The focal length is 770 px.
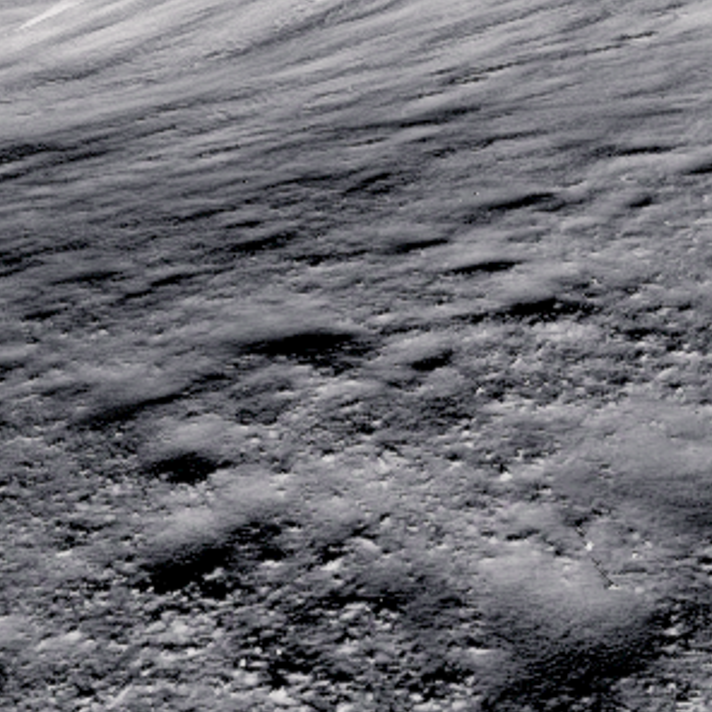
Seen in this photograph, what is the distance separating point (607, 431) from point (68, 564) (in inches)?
146

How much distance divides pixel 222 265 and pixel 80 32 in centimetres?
6290

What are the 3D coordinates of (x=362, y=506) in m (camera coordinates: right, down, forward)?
(0.01, 0.92, 5.34)

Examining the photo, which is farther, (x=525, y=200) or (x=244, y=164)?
(x=244, y=164)

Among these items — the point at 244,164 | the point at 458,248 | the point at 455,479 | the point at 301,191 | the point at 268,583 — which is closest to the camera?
the point at 268,583

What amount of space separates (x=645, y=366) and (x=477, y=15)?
2169cm

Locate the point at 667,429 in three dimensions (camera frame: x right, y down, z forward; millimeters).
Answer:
(2098, 430, 5708)

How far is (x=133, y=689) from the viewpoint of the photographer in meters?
4.27

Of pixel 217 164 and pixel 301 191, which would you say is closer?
pixel 301 191

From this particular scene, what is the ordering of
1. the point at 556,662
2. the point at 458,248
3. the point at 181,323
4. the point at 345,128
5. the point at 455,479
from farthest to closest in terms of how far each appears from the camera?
the point at 345,128 > the point at 458,248 > the point at 181,323 > the point at 455,479 > the point at 556,662

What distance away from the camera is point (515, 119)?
44.6 feet

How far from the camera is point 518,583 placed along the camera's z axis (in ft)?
15.3

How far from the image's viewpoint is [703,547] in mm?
4774

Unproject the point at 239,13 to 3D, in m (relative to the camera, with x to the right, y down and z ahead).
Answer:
(-7.31, -21.60, 44.93)

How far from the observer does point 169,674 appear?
4.33m

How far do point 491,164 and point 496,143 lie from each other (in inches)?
46.1

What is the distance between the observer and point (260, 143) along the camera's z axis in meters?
16.0

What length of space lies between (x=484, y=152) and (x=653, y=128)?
249 centimetres

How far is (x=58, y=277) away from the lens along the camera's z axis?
33.6ft

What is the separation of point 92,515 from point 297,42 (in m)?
29.9

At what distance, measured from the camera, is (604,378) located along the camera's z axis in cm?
633

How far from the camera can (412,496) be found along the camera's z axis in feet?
17.7

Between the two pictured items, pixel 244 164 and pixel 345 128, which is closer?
pixel 244 164
